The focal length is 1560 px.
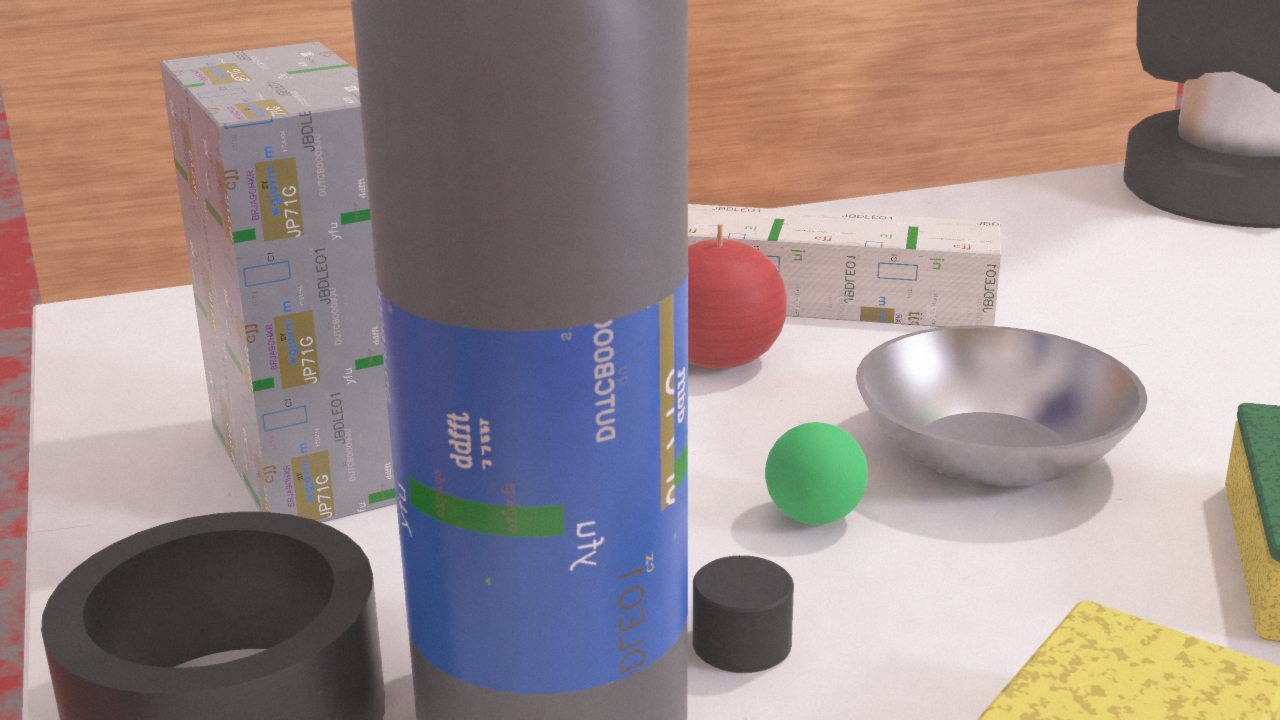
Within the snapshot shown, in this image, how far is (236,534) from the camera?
0.521 meters

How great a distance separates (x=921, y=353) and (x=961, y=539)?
0.382ft

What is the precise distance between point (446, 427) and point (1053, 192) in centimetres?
63.3

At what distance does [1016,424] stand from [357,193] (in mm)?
300

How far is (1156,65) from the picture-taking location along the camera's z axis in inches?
36.51

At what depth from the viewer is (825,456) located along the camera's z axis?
1.929 ft

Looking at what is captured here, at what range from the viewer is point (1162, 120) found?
975 mm

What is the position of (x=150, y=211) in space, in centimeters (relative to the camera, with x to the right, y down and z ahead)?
(-32.6, -9.9, 103.8)

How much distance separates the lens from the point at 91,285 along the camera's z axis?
104.5 cm

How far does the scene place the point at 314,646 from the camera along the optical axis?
46.0 centimetres

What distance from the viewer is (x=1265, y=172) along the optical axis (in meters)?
0.885

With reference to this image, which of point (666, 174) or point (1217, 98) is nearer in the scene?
point (666, 174)

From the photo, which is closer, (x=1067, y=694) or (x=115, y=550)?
(x=1067, y=694)

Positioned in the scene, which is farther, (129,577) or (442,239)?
(129,577)

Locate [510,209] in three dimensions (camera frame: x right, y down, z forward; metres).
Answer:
(-0.032, -0.037, 0.388)

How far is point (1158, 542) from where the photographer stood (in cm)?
59.5

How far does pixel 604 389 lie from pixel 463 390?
0.123 ft
